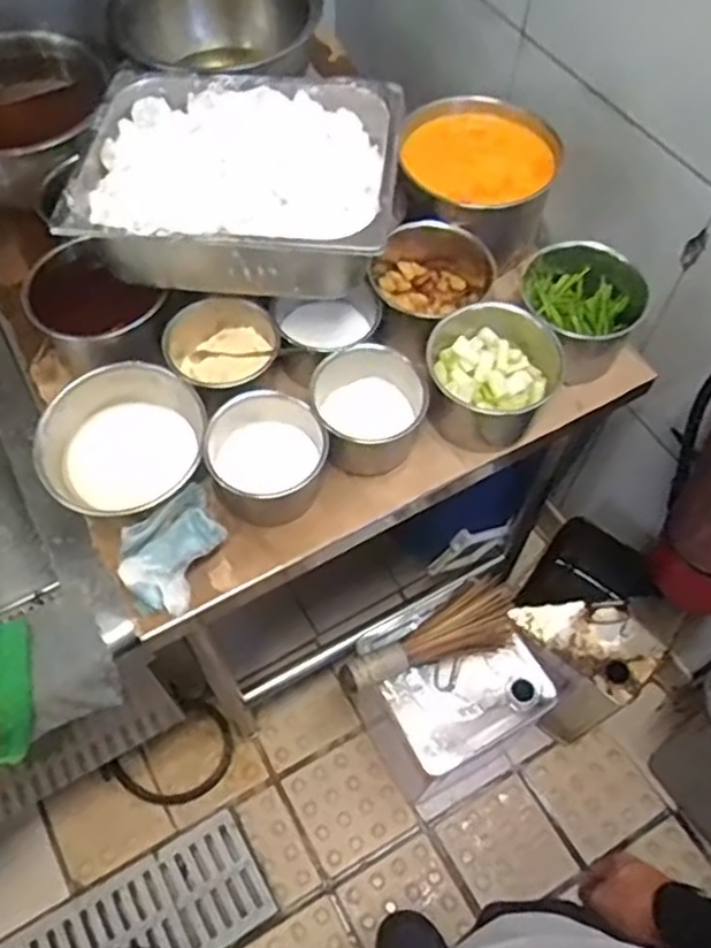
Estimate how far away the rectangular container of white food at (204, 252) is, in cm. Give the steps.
Edges: (56, 204), (396, 223)
True span ≈ 35.6 cm
Span in pixels = √((396 - 56)² + (223 - 204)²) = 341 px
Focal length ≈ 760 px
Depth = focal length × true span / span in pixels = 760 × 35.6 / 341 = 79.3 cm
